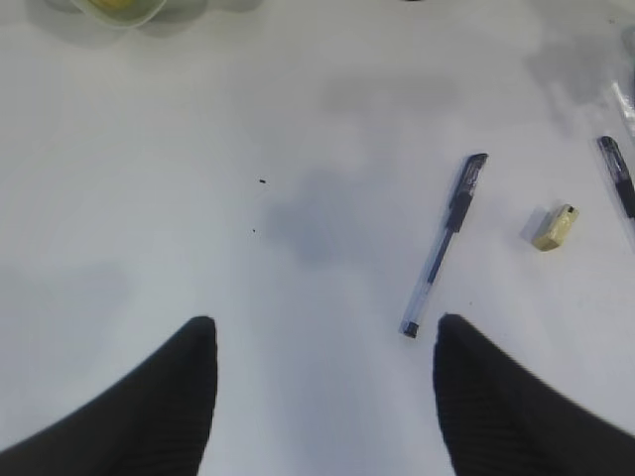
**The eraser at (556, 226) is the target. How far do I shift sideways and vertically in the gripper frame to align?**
It's 6.5 inches to the right and 2.2 inches down in the gripper's frame.

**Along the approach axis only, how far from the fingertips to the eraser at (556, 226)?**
Something like 8.8 inches.

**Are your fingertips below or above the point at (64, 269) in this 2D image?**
The fingertips appear below the point at (64, 269) in the 2D image.

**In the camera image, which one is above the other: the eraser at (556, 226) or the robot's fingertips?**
The eraser at (556, 226) appears above the robot's fingertips in the camera image.

